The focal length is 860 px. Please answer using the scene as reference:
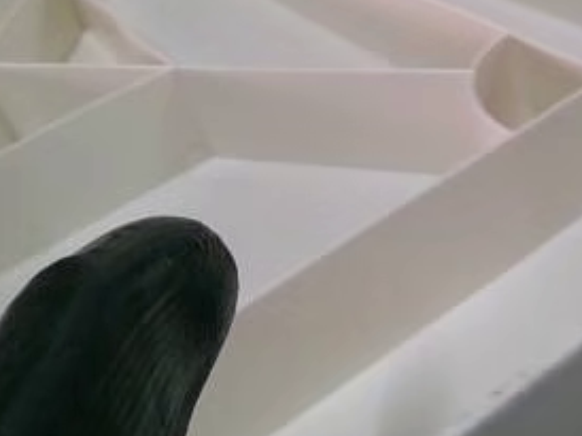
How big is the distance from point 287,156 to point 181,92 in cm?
3.3

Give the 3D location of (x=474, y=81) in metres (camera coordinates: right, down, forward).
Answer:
(0.042, -0.031, 0.190)

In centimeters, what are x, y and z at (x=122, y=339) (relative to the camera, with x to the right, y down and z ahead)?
(-1.4, 1.0, 7.6)

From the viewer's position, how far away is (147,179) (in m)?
0.234

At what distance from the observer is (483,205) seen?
16.2 cm

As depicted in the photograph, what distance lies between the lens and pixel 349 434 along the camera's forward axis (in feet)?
0.497

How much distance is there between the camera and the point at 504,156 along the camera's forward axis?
0.160 metres

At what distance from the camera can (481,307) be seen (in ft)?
0.539

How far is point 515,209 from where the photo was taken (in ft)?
0.541

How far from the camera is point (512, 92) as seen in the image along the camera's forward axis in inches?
7.79

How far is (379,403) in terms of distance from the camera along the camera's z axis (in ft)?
0.508

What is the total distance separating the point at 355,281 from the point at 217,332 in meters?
0.061

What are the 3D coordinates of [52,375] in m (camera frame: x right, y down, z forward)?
(-0.018, 0.012, 0.068)

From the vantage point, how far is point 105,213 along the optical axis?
232mm
